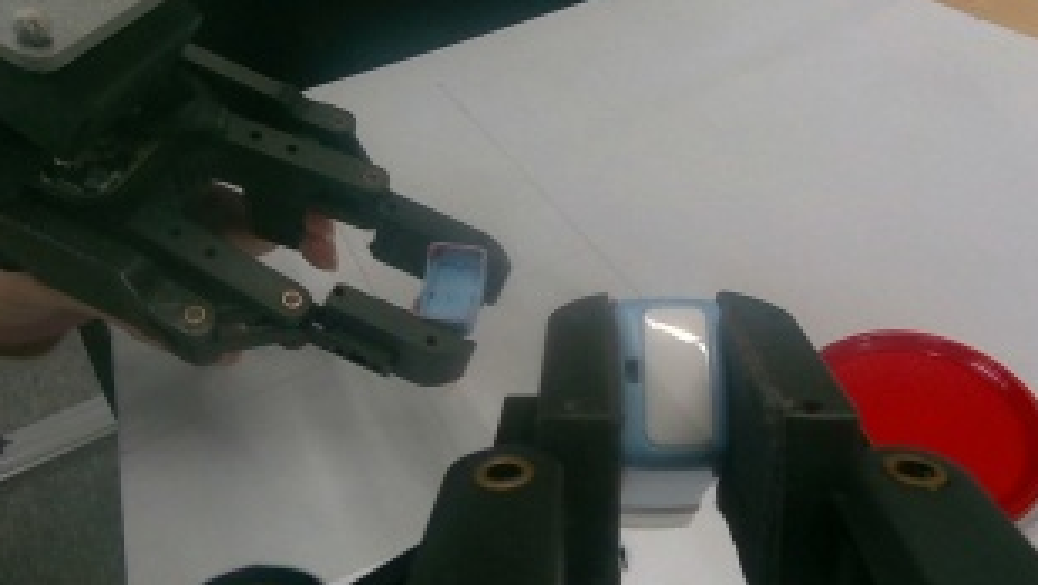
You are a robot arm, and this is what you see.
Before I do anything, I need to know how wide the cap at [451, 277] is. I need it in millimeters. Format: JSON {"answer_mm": 16}
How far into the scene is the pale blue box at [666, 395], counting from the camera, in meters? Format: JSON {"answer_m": 0.092}
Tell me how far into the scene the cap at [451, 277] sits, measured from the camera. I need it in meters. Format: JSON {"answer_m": 0.203}
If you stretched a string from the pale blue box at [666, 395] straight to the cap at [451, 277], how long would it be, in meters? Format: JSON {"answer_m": 0.124}
